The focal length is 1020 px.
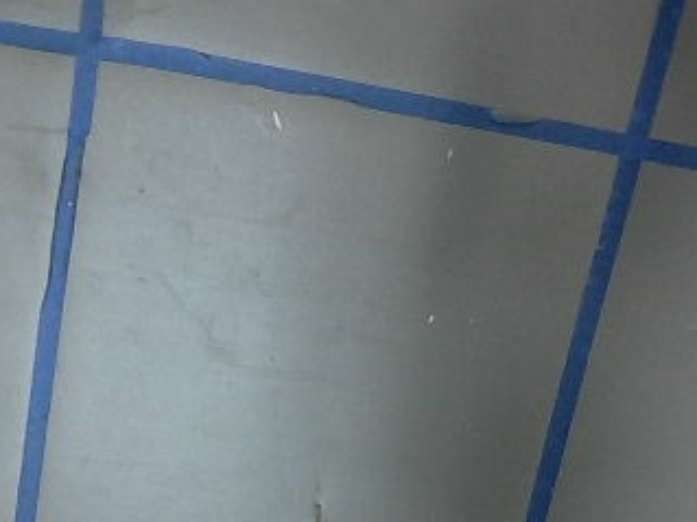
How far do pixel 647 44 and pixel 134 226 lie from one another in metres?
0.234

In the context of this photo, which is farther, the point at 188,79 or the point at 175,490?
the point at 175,490

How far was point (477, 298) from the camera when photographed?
460 millimetres

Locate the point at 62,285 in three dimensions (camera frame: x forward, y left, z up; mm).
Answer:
(460, 129, -11)

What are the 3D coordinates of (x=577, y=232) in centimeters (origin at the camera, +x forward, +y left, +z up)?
(45.5, -10.1, 1.2)

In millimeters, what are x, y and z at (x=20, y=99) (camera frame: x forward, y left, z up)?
(446, 142, 70)

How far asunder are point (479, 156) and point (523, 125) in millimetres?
22

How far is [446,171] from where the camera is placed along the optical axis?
1.480 feet

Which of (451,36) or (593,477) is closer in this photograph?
(451,36)

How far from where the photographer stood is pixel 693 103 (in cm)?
44.7

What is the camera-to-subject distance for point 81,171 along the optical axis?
0.452 metres

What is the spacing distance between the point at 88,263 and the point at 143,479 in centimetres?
10.5

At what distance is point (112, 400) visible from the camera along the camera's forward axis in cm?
46.9

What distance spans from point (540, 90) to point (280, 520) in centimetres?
22.9

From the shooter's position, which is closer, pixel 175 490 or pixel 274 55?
pixel 274 55

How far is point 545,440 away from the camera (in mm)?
471

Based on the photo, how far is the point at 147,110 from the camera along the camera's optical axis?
1.467ft

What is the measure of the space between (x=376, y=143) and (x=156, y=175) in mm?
98

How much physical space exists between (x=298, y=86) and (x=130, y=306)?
0.124 metres

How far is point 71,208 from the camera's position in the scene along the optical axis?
17.88 inches

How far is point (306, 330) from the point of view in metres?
0.463
